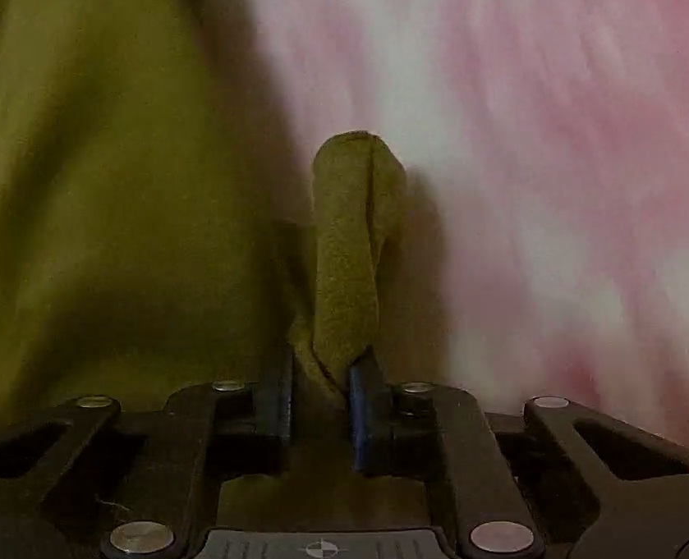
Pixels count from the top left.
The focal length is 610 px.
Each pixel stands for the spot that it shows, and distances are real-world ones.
The spot at pixel x=542, y=254 and the spot at pixel x=684, y=279 sit about 46 mm from each other.
Relative to the camera, the spot at pixel x=338, y=260 sits at a depth of 146 mm.
The camera's distance to the spot at pixel x=476, y=275 is greater than its distance to the spot at pixel x=684, y=279 by 32 mm.
The depth at the spot at pixel x=604, y=235 is 176 mm.
